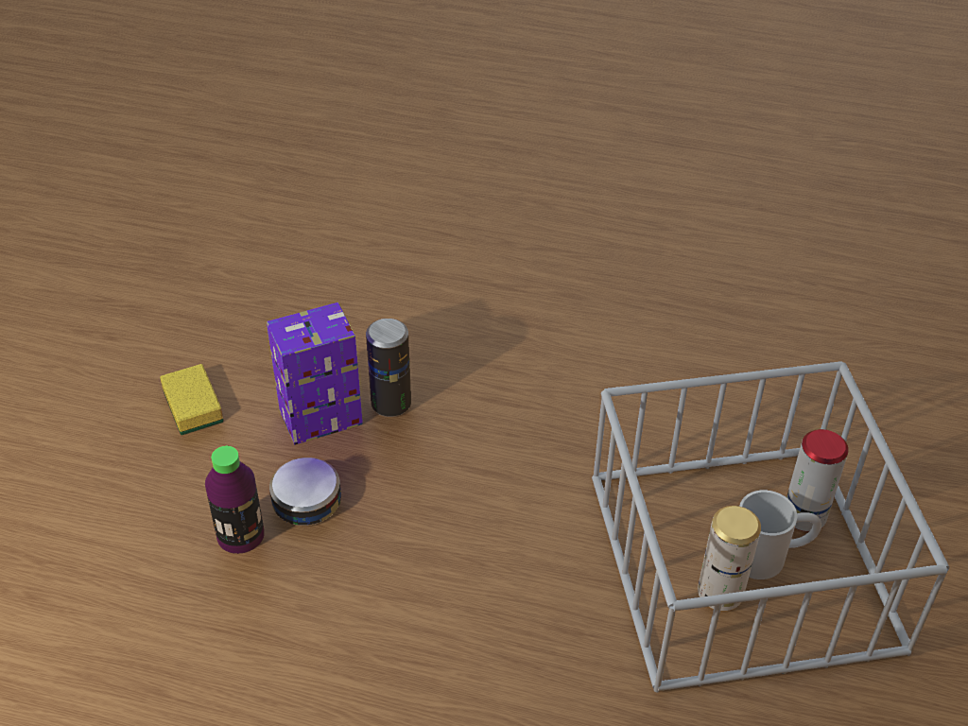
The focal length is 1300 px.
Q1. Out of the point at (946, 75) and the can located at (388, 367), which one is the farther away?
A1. the point at (946, 75)

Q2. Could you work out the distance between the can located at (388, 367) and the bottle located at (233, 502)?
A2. 0.9 feet

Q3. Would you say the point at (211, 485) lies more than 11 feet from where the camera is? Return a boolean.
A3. false

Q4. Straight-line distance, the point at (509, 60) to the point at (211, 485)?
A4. 3.7 feet

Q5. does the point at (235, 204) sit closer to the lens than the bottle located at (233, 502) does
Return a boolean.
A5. false

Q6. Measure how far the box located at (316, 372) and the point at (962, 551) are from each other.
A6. 2.6 feet

